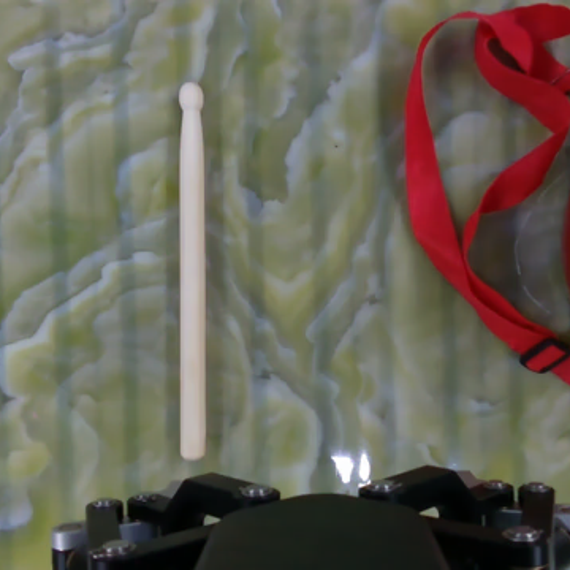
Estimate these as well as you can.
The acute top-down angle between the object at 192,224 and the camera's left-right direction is 90 degrees.
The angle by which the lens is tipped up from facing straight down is 2 degrees.
